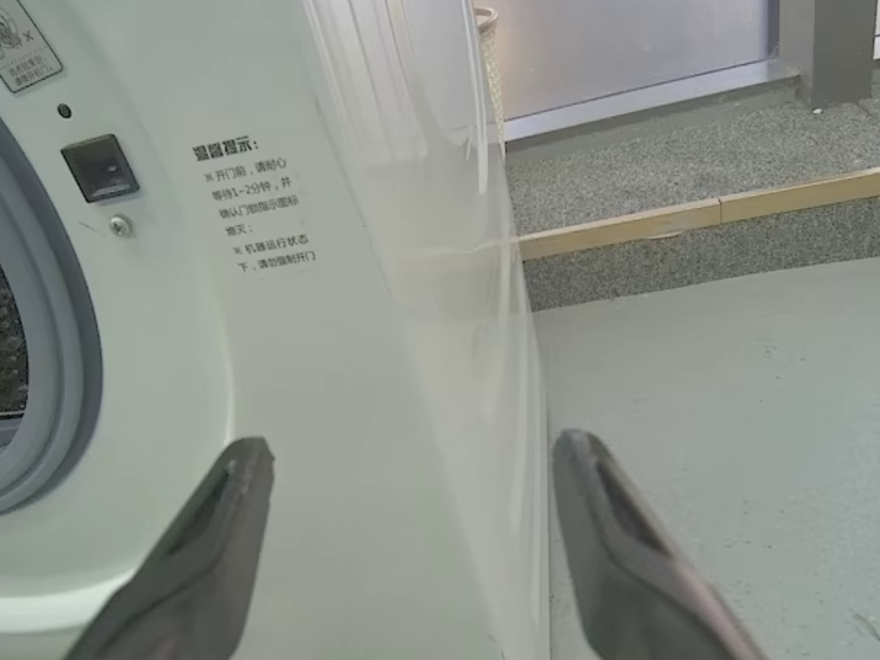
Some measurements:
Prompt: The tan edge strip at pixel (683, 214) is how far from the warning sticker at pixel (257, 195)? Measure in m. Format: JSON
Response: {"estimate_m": 0.780}

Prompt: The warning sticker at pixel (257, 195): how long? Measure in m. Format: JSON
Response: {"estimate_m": 0.047}

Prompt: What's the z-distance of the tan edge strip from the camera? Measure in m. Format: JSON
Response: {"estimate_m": 0.897}

